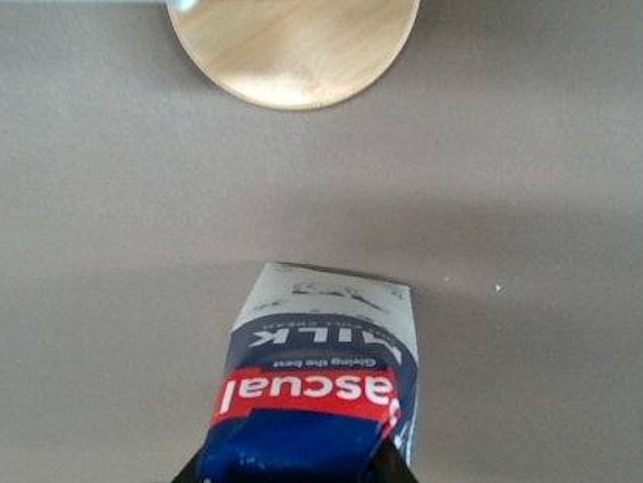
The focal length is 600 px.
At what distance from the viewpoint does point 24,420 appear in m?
0.343

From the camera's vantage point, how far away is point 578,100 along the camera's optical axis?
1.011 feet

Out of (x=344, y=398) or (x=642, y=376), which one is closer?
(x=344, y=398)

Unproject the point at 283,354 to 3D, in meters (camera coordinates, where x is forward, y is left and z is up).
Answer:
(0.175, 0.011, -0.033)

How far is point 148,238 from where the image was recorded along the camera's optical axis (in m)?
0.326

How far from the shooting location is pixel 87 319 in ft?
1.094

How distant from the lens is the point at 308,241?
12.72 inches

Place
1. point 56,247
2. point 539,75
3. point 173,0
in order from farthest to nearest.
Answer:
point 56,247
point 539,75
point 173,0

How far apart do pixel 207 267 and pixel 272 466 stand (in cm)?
20.1

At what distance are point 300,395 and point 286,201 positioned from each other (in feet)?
0.583

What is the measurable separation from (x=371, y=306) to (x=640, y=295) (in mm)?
154

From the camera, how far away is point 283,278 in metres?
0.298

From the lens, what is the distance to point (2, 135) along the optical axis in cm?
32.2

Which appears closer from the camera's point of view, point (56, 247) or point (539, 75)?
point (539, 75)

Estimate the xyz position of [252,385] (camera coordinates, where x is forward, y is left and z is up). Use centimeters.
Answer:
(16.1, 1.8, -3.9)

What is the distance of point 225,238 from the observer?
325 mm

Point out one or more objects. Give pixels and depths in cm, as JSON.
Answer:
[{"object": "milk", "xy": [320, 373], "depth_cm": 16.4}]

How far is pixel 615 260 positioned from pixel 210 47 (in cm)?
23.9
